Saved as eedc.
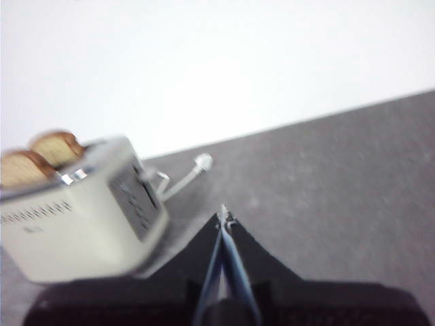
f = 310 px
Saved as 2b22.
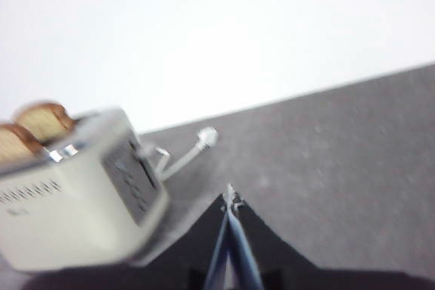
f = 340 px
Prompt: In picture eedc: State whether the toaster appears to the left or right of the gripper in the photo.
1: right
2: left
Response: 2: left

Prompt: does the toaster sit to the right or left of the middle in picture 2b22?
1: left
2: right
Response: 1: left

